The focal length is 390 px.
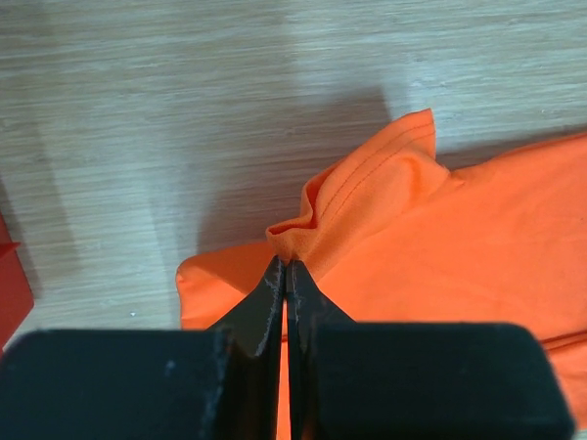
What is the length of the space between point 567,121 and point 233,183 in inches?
9.43

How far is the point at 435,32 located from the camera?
23.7 cm

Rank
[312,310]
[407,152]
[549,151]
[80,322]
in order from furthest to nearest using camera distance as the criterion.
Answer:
1. [80,322]
2. [549,151]
3. [407,152]
4. [312,310]

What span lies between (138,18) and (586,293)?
40.0 centimetres

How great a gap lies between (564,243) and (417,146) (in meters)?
0.18

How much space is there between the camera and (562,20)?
0.24 m

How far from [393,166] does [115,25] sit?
18.2 centimetres

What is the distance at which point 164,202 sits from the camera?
0.888ft

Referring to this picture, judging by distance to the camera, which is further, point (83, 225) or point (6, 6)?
point (83, 225)

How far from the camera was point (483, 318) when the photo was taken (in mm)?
324

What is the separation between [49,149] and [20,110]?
2.8 cm

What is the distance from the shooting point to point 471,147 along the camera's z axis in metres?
0.27

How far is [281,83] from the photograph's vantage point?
0.24 m

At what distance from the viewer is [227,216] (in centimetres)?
27.8

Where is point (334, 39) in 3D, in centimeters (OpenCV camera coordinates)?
(2.5, -11.2, 23.5)

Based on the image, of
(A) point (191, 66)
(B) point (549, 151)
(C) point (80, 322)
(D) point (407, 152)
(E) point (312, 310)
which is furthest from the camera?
(C) point (80, 322)

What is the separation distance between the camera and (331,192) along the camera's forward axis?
0.19 m

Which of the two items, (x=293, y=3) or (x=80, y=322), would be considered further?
(x=80, y=322)

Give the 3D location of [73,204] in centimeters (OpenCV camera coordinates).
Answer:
(-15.3, -1.1, 26.6)

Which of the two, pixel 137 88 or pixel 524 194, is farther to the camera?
pixel 524 194

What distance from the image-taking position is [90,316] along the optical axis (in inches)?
11.99

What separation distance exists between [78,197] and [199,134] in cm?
9.6

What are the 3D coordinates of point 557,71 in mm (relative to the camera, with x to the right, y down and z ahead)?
(176, -99, 252)
